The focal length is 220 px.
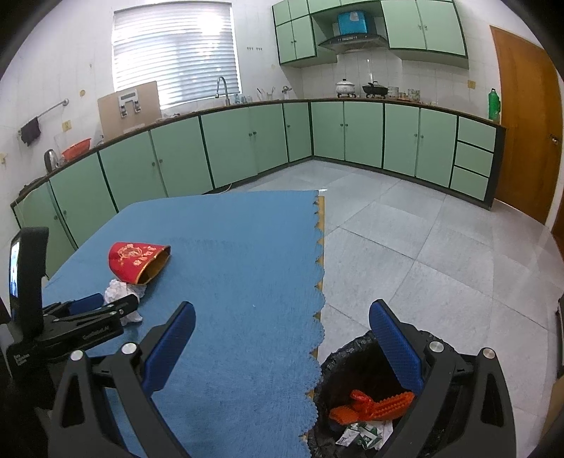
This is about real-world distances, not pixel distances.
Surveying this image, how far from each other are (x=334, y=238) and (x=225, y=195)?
2.727ft

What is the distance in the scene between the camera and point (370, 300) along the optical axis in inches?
31.81

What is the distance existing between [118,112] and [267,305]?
76.45 inches

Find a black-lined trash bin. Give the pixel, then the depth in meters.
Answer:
(338,366), 0.339 meters

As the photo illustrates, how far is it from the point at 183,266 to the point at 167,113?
1.940m

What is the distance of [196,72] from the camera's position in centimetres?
164.7

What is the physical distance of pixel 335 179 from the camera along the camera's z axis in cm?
196.5

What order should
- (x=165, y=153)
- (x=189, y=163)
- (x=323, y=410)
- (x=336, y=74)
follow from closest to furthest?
(x=323, y=410) → (x=165, y=153) → (x=189, y=163) → (x=336, y=74)

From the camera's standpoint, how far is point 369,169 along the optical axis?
2.119 meters

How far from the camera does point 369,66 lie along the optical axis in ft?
5.960

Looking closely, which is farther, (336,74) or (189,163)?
(336,74)

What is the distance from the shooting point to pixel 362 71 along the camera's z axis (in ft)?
6.313

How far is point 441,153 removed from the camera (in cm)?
142.3

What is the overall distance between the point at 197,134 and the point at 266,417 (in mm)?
1873

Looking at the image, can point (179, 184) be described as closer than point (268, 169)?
Yes

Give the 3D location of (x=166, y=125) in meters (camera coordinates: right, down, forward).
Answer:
(-0.901, -0.882, 1.329)

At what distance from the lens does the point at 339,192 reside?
169.4 centimetres

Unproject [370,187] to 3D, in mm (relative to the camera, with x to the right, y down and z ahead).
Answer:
(754, -454, 1736)
